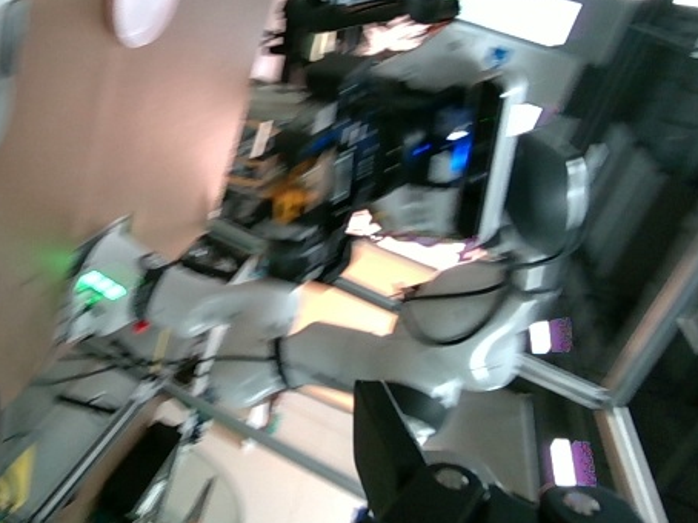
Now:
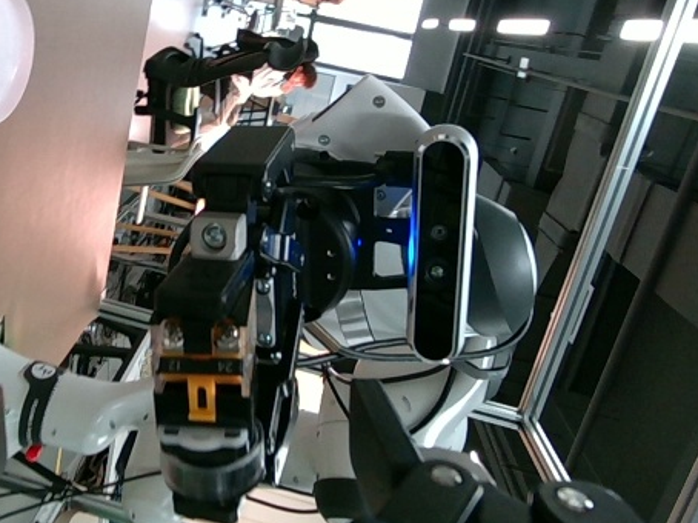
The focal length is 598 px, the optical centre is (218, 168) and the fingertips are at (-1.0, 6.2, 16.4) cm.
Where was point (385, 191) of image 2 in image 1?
[446, 117]
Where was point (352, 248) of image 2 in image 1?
[411, 154]
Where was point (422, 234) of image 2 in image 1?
[470, 150]
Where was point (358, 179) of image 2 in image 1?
[421, 102]
